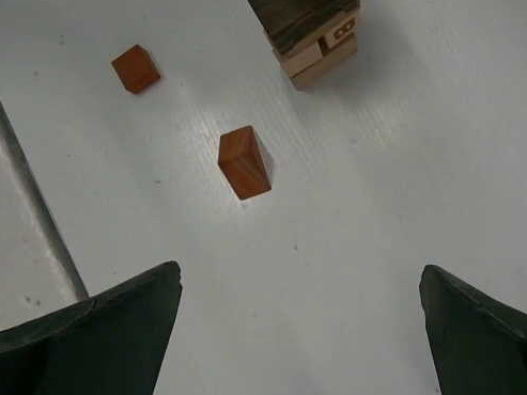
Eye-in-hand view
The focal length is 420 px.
What distance along the pointing axis separates the jaws from the wood block tower at [307, 10]? Reply in plain English.
=> About 17.3 centimetres, forward only.
For this frame, decide whether the end effector is aligned with the wood block tower at [307, 10] to within 3 centimetres. Answer yes or no.
=> Yes
